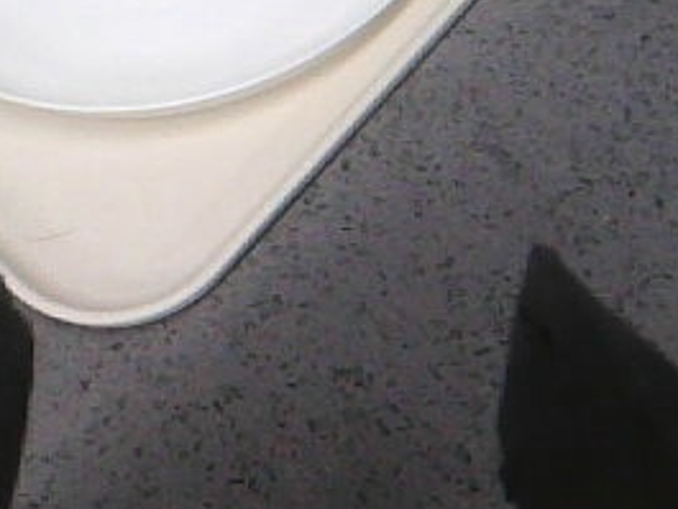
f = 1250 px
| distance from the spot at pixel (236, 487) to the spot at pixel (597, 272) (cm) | 9.5 |
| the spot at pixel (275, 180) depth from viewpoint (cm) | 30.7 |
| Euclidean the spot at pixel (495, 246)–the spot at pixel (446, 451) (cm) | 4.9 |
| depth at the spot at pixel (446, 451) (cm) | 28.5 |
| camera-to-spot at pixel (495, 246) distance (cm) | 30.1 |
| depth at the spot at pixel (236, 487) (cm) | 28.5 |
